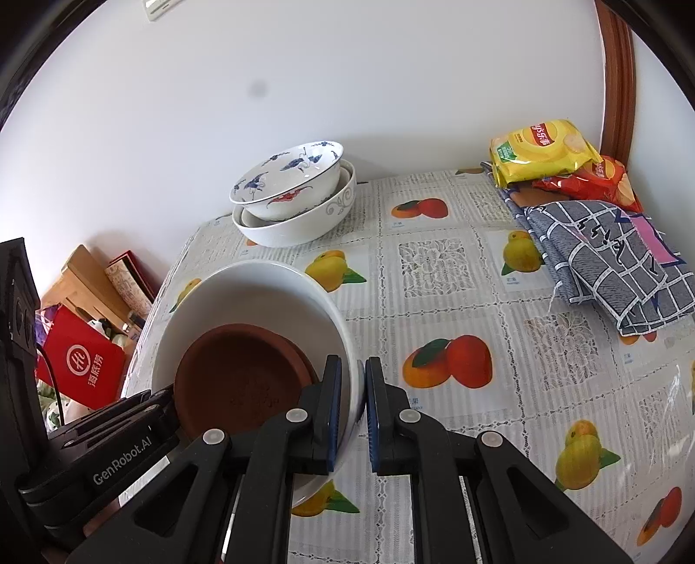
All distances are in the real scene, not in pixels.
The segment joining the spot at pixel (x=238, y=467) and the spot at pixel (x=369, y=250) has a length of 12 inches.
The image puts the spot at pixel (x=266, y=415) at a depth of 5 inches.
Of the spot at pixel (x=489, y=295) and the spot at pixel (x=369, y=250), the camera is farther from the spot at pixel (x=369, y=250).
